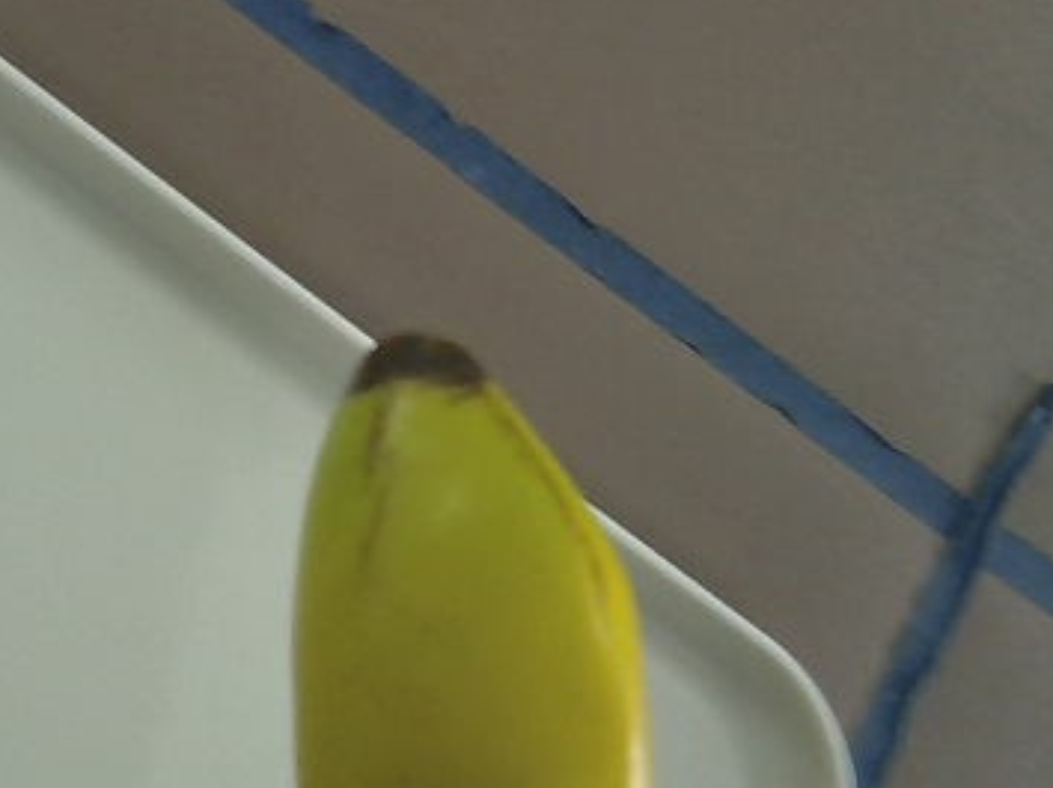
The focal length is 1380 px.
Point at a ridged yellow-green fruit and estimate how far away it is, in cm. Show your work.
Location: (471, 691)
Opposite edges: (297, 691), (642, 675)
Apparent size = sqrt((642 - 297)^2 + (691 - 675)^2) = 345 px
True size ≈ 3.1 cm
Distance from the camera = focal length * true size / apparent size = 1380 * 3.1 / 345 = 12.4 cm
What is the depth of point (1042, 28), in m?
0.30
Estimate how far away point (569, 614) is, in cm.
11.8
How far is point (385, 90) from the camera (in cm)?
26.5
